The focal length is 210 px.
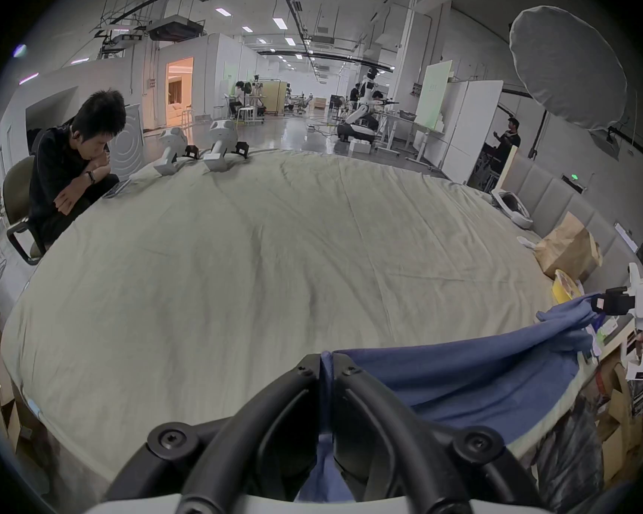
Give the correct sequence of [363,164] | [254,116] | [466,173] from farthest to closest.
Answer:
[254,116] → [466,173] → [363,164]

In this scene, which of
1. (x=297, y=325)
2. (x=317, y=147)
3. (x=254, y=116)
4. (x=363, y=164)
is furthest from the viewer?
(x=254, y=116)

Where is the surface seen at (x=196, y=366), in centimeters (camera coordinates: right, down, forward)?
(-14.6, 12.5, 19.8)

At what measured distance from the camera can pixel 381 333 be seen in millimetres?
268

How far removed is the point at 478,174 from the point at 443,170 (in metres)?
0.672

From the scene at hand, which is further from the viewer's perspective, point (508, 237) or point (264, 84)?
point (264, 84)

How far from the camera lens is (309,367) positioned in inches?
3.49

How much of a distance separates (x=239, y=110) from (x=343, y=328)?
18.861 ft

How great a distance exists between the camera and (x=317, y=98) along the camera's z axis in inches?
206.47

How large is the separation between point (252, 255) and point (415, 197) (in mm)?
585

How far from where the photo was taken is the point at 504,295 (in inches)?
14.42

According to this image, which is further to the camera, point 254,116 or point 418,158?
point 254,116

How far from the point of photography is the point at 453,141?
265.9cm

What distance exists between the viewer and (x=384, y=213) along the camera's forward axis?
53.3 cm

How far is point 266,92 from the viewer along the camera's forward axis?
16.436ft

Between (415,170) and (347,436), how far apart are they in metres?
3.543

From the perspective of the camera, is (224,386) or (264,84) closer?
(224,386)

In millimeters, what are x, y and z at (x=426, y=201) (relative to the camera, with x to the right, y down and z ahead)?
(361, -195, 663)

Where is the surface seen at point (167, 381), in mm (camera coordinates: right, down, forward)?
(-180, 140, 173)

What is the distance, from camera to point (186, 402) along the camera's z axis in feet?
0.535

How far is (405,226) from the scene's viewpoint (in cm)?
50.1

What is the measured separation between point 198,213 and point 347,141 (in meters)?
3.765

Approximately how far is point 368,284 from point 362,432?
0.282 metres
